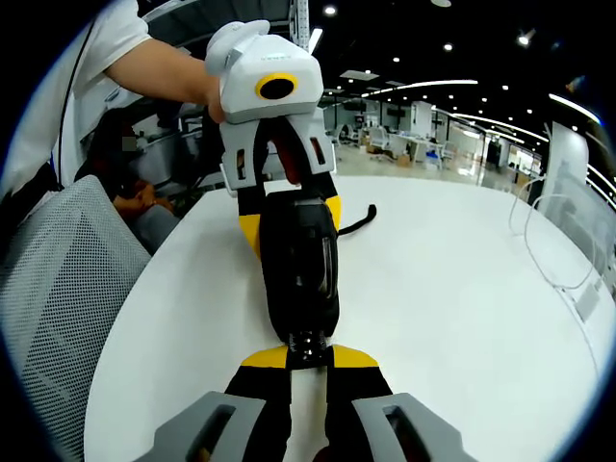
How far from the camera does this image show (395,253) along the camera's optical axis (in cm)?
21.5

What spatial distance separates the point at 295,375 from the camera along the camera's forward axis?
0.110 m

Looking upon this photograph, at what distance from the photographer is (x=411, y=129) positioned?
14.420ft

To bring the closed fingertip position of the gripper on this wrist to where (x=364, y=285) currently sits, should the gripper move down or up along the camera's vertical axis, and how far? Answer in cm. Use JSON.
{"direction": "up", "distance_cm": 2.5}

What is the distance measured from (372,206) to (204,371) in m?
0.294

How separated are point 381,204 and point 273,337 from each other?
27.7cm

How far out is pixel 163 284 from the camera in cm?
18.3

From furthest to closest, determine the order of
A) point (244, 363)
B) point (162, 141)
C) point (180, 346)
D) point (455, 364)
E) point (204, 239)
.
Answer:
1. point (162, 141)
2. point (204, 239)
3. point (180, 346)
4. point (455, 364)
5. point (244, 363)

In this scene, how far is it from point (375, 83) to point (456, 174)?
3302 mm

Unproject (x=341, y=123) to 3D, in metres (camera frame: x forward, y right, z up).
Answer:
(4.833, 0.817, 3.314)

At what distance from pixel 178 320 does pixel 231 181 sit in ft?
0.427

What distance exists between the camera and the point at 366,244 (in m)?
0.230

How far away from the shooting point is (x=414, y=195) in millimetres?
372

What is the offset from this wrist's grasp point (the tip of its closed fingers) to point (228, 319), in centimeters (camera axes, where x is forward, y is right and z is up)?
(2.5, -7.2, 0.1)

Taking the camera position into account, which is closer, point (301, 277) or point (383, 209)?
point (301, 277)

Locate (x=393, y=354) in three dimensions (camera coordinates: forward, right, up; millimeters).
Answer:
(119, 57, -77)

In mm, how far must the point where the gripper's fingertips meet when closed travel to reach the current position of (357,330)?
34

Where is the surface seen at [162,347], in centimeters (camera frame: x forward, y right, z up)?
(11.7, -12.2, -8.5)

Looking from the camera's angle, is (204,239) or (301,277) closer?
(301,277)

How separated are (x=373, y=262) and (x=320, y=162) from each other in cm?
11.3

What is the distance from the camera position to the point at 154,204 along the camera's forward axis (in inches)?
28.56

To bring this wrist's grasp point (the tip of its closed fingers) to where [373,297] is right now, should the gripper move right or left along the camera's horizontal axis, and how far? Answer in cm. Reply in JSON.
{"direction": "right", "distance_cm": 5.0}

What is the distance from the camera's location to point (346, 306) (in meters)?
0.160

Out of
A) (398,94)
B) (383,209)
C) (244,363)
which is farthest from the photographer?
(398,94)

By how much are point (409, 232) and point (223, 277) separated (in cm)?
23.5

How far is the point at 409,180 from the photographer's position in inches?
18.41

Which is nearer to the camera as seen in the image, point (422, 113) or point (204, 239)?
point (204, 239)
